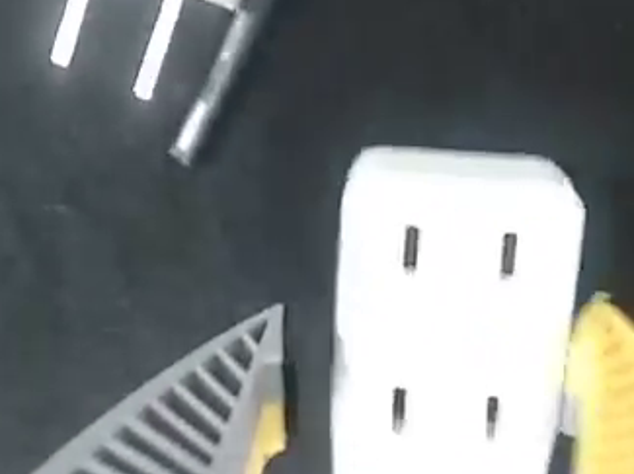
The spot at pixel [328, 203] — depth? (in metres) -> 0.130
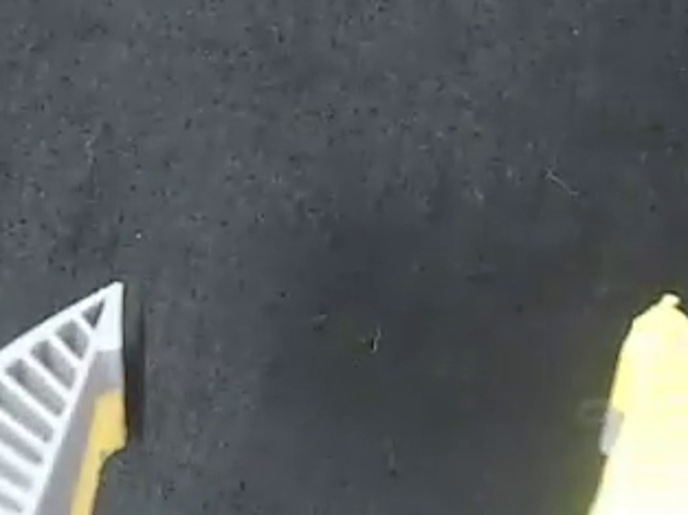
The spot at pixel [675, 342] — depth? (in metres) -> 0.120
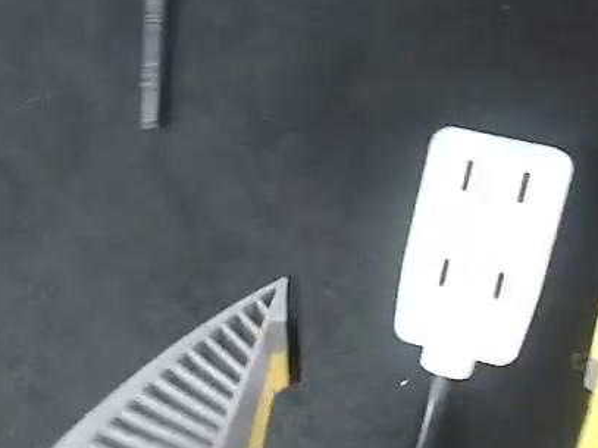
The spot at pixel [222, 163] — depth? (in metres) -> 0.173
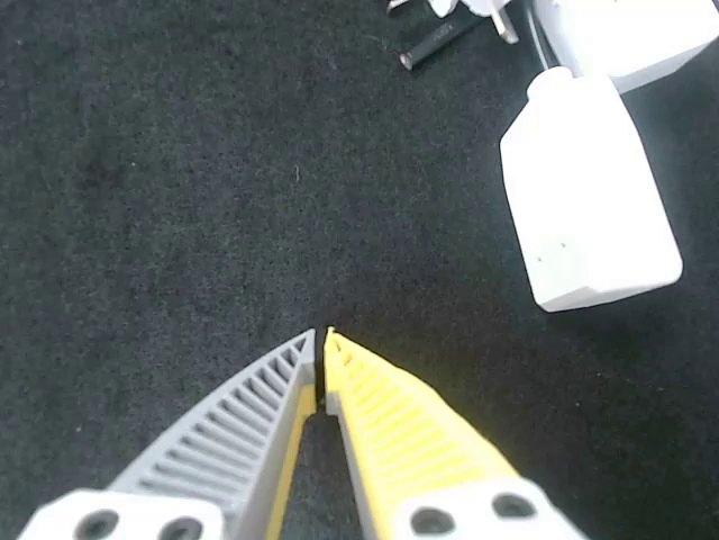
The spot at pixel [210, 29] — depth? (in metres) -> 0.141
